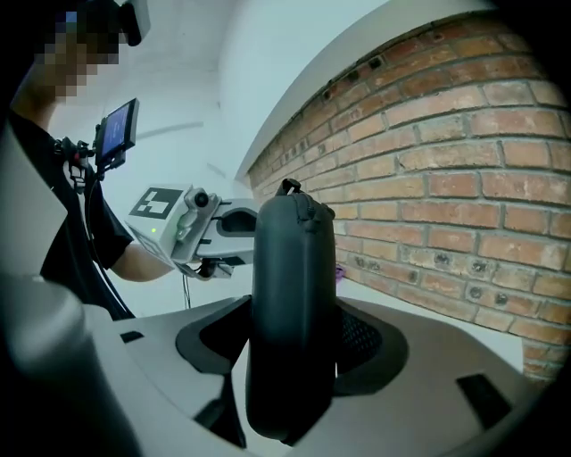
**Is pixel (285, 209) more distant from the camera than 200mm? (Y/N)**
N

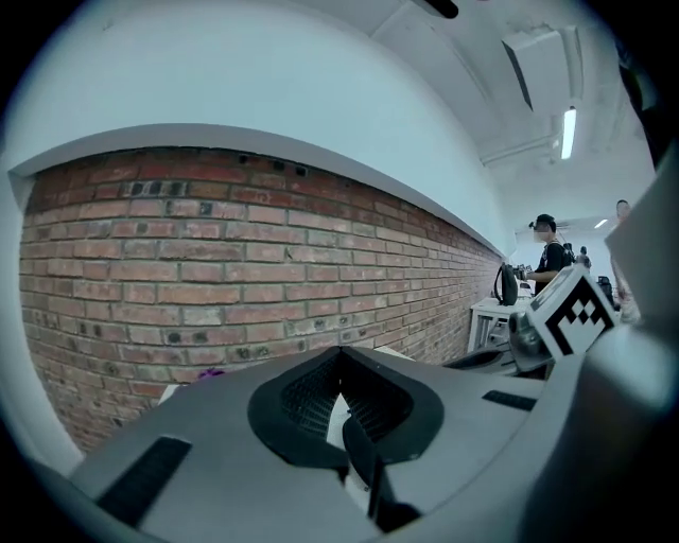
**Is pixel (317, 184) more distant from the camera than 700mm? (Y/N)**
N

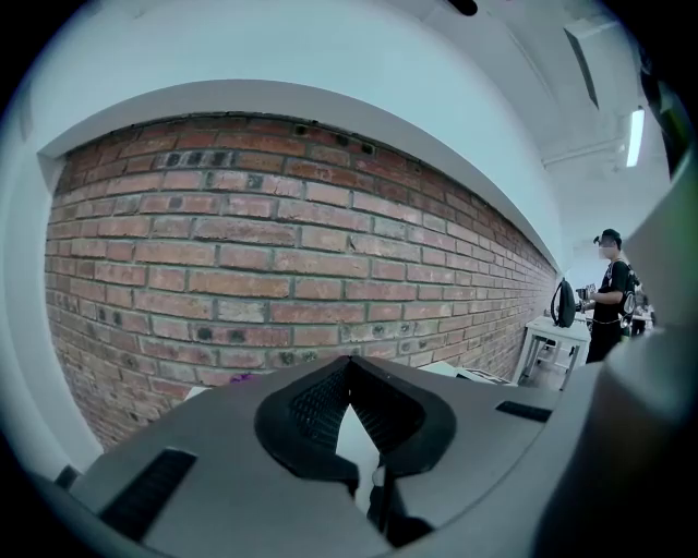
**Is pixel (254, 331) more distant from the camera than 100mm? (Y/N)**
Y

